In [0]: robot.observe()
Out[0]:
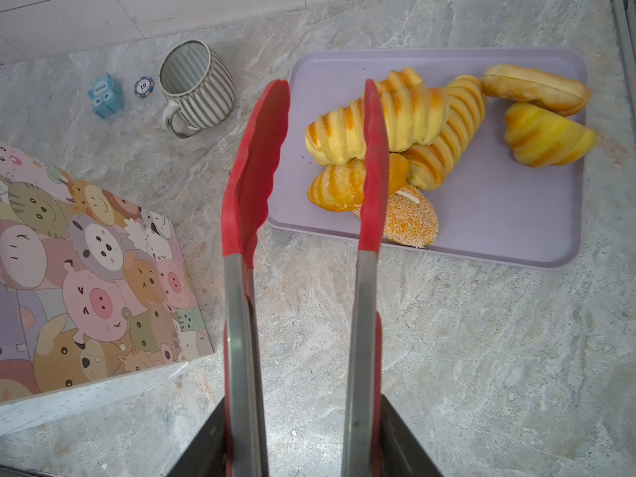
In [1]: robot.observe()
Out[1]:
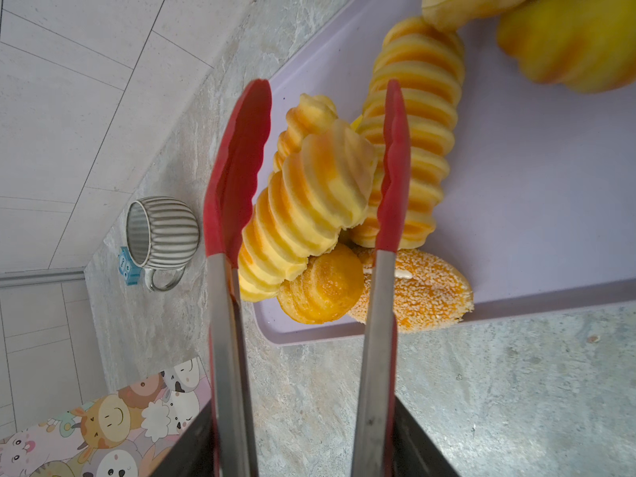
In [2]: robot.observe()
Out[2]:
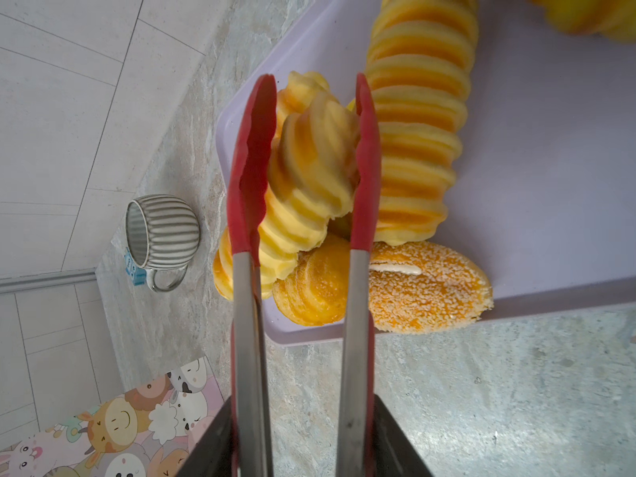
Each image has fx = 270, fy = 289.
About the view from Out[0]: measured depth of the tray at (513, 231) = 33.3 centimeters
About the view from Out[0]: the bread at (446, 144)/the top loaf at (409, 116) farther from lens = The bread
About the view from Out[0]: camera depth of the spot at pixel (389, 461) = 6.8 centimeters
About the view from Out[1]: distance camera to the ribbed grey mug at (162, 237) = 34.5 centimeters
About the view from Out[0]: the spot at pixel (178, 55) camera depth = 39.5 centimeters
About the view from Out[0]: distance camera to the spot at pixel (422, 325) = 32.3 centimeters
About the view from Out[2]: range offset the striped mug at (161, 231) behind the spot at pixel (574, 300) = 17.4 centimeters
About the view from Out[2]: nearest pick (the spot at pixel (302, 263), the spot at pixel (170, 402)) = The spot at pixel (302, 263)
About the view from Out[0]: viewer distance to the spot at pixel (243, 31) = 48.3 centimeters
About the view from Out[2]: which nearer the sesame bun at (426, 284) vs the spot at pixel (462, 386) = The sesame bun at (426, 284)
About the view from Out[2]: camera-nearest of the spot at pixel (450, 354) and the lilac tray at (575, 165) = The lilac tray at (575, 165)
